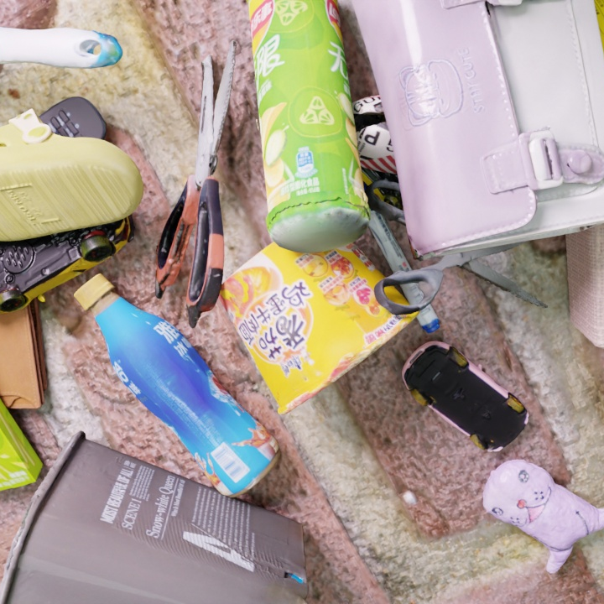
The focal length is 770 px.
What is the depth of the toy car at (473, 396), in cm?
65.9
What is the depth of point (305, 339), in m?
0.551
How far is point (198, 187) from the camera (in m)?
0.605
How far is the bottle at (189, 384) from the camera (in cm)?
65.5
